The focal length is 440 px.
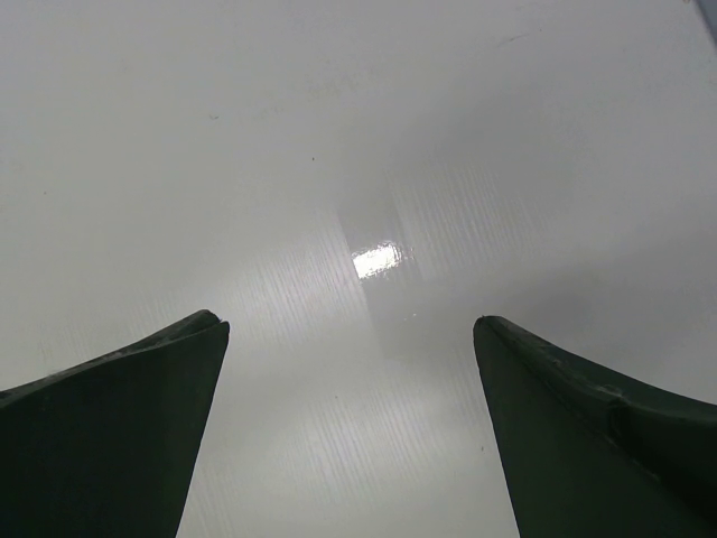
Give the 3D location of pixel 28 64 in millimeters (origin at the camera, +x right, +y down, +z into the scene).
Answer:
(-315, -200, 415)

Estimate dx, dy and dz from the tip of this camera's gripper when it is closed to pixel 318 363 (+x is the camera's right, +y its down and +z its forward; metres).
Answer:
(-0.030, 0.052, 0.204)

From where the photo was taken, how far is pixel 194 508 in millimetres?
370

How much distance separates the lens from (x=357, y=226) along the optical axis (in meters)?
0.347

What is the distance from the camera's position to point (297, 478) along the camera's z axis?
355 mm

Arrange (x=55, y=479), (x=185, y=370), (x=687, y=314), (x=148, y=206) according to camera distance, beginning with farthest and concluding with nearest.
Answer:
1. (x=148, y=206)
2. (x=687, y=314)
3. (x=185, y=370)
4. (x=55, y=479)

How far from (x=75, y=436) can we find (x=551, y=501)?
0.094 meters

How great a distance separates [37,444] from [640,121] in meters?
0.374

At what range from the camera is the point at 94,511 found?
0.079 meters

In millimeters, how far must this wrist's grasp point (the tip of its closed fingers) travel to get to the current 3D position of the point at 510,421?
56

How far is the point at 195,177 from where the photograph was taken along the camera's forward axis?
0.375 metres

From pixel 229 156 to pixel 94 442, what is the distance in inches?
12.83

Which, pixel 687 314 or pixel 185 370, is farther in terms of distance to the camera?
pixel 687 314

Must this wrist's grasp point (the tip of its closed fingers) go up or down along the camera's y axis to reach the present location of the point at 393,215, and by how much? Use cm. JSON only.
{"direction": "up", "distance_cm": 6.3}

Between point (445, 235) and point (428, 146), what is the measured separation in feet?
0.228

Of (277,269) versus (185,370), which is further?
(277,269)

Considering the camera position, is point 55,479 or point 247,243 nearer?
point 55,479

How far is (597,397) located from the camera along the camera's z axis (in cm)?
8.0

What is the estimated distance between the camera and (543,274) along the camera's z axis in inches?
12.71

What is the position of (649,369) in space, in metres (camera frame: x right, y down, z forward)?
(0.203, 0.067, 0.313)

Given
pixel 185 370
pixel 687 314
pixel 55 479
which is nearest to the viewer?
pixel 55 479

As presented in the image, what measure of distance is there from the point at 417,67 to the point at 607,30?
5.41 inches

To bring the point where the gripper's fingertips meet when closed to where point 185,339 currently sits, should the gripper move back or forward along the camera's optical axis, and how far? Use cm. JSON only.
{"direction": "back", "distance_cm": 3.2}

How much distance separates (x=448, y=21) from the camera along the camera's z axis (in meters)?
0.337

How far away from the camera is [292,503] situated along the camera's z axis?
0.356 m

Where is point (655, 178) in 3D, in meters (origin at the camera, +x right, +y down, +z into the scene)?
(0.207, -0.067, 0.310)

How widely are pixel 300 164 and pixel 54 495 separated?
0.313 meters
